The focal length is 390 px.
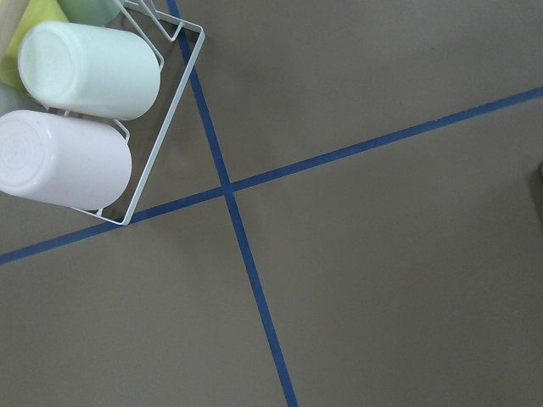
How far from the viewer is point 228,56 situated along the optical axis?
432mm

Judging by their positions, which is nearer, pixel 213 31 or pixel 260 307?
pixel 260 307

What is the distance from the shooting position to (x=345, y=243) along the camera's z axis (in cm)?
40.9

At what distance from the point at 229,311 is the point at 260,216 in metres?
0.10

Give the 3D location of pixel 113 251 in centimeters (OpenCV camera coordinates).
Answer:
(-16.6, 4.8, 41.2)

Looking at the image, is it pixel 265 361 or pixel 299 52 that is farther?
pixel 299 52

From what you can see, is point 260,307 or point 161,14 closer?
point 260,307

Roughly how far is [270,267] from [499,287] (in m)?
0.23

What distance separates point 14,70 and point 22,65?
0.117 ft

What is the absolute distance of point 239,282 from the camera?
0.41m

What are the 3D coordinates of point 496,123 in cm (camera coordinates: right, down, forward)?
(23.9, -8.8, 41.9)

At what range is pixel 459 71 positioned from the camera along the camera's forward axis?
1.397 feet

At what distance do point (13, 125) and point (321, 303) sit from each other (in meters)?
0.30

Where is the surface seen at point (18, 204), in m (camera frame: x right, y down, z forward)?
(-0.270, -0.001, 0.419)

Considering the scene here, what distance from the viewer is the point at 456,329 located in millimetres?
398

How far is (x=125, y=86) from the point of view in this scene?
303 millimetres

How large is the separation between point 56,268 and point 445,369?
41.0 centimetres

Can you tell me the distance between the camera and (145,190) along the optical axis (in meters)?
0.42

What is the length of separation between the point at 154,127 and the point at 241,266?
17.5 cm

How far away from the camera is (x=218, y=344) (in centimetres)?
40.1

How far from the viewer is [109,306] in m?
0.41
